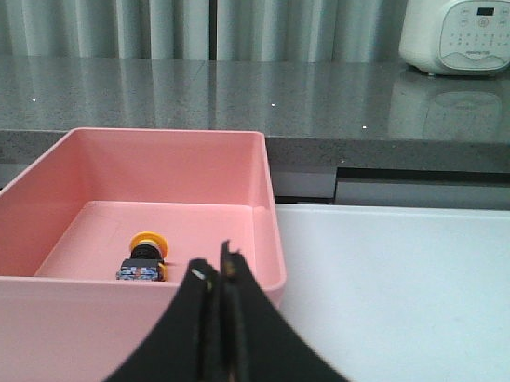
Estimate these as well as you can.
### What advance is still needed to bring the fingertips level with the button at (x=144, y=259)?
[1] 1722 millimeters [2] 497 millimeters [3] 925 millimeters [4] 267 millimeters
4

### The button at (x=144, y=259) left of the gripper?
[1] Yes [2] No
1

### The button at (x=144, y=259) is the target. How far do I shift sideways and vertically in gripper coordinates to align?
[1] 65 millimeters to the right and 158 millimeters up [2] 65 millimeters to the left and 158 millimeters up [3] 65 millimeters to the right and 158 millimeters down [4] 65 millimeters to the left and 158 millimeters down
4

